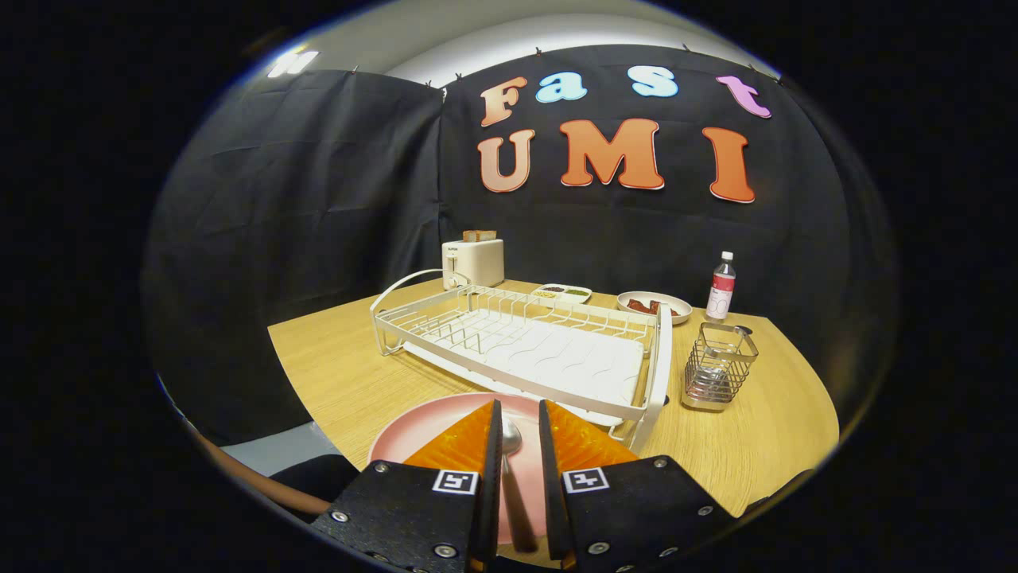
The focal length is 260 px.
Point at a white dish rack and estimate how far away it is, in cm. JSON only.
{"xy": [664, 358], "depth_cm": 17.5}
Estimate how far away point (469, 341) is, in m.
0.433
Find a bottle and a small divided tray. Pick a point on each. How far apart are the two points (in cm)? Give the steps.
Bottle: pixel (720, 288), depth ~ 47.0 cm
Small divided tray: pixel (561, 293), depth ~ 70.8 cm
Difference across the image ~ 35.1 cm
Depth difference = 70.8 - 47.0 = 23.8 cm
Total distance = sqrt(difference across the image**2 + depth difference**2) = sqrt(35.1**2 + 23.8**2) = 42.4 cm
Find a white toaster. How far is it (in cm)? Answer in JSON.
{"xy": [473, 261], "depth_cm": 68.4}
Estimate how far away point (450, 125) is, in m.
0.990
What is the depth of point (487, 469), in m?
0.077
